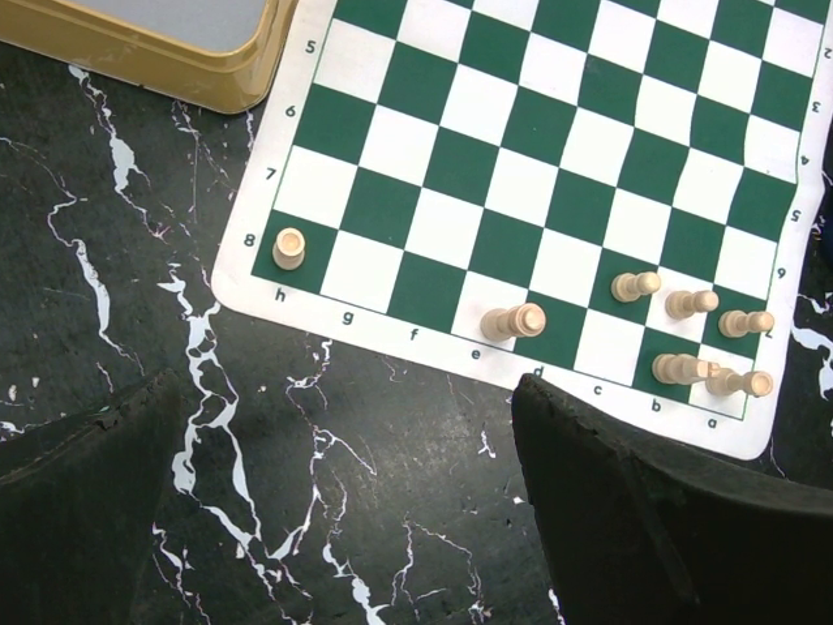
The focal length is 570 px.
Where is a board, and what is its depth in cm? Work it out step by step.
Position in the image: (541, 142)
Edges: (263, 112), (808, 232)
Size in the image = √((808 - 263)² + (232 - 112)²) = 558 px
Real size ≈ 33.5 cm
Depth = focal length × real size / size in the image = 570 × 33.5 / 558 = 34.2 cm
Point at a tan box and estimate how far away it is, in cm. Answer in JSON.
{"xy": [137, 51], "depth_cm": 25.5}
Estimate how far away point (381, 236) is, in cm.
30.5
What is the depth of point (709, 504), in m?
0.07
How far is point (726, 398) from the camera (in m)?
0.33
